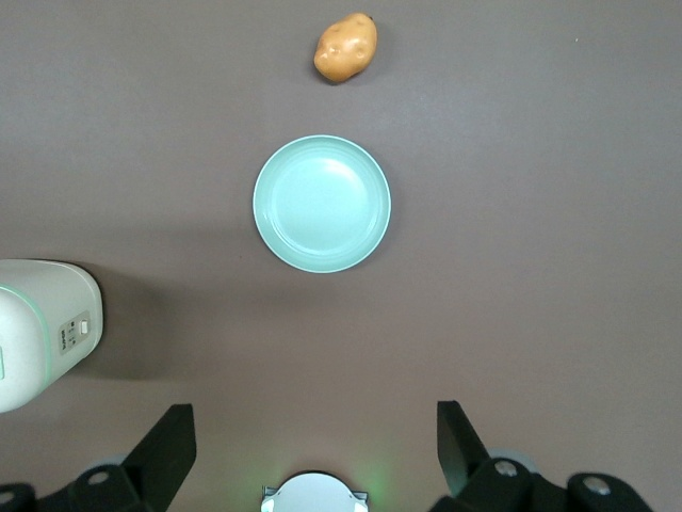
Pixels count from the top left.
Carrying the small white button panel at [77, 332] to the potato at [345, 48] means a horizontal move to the right in the frame.
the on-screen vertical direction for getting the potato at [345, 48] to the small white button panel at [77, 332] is down
